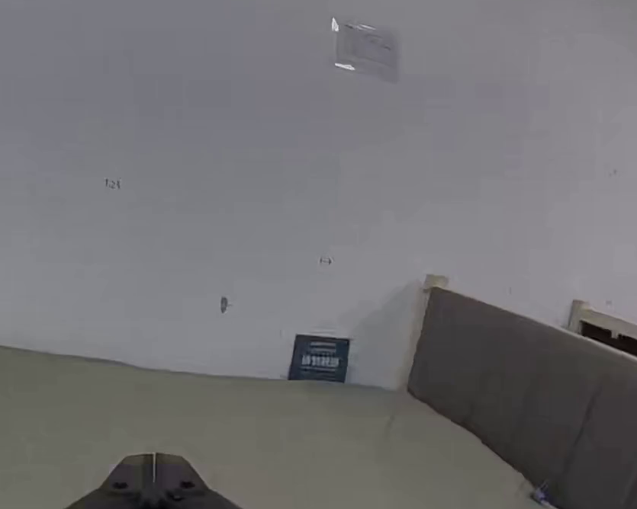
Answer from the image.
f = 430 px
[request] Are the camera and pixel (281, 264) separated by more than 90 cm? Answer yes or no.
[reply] yes
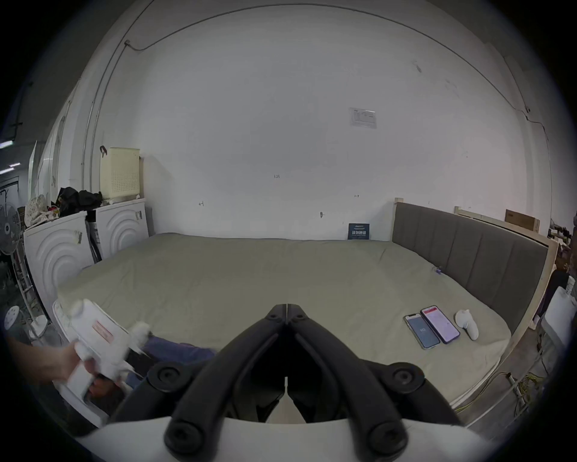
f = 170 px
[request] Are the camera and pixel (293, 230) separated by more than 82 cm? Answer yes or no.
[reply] yes
